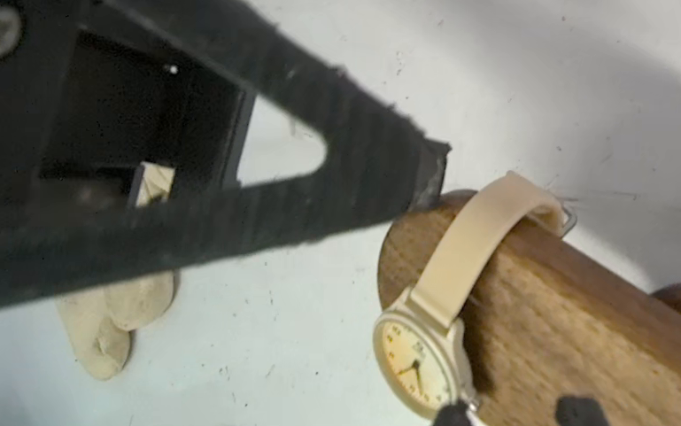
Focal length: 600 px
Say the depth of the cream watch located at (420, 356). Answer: ~16.7 centimeters
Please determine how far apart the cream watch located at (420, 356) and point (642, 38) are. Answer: ~14.5 centimeters
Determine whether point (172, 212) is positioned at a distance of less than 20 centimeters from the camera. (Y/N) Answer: Y
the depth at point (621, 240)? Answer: ~21.7 centimeters
